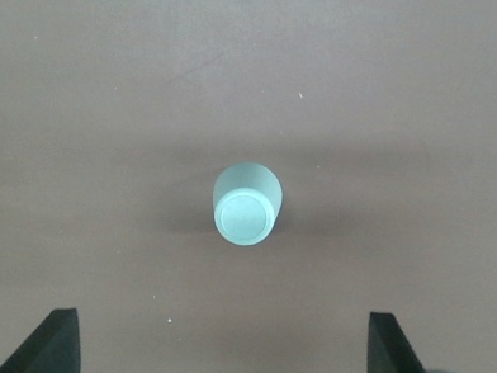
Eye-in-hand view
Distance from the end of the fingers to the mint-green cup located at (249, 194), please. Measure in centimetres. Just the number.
29.4
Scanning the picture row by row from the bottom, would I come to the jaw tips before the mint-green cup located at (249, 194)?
yes
